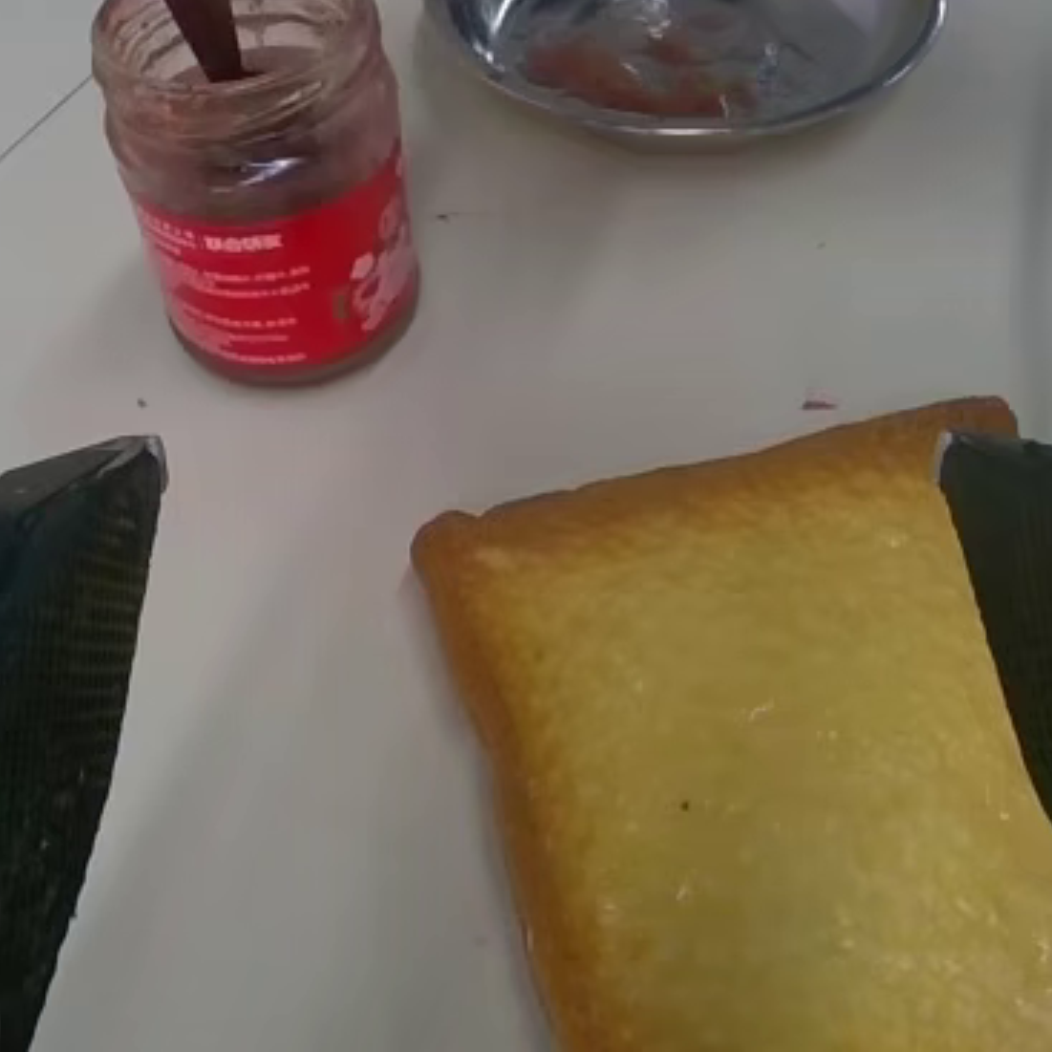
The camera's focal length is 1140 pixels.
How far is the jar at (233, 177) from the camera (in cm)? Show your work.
Physical size ≈ 5.2 cm
Edge pixels: (131, 198), (398, 146)
Size in pixels = √((398 - 131)² + (198 - 146)²) = 272 px
Depth = focal length · physical size / size in pixels = 1140 · 5.2 / 272 = 21.8 cm
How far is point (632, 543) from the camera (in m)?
0.197
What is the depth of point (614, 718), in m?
0.177
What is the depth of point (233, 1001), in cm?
17.5
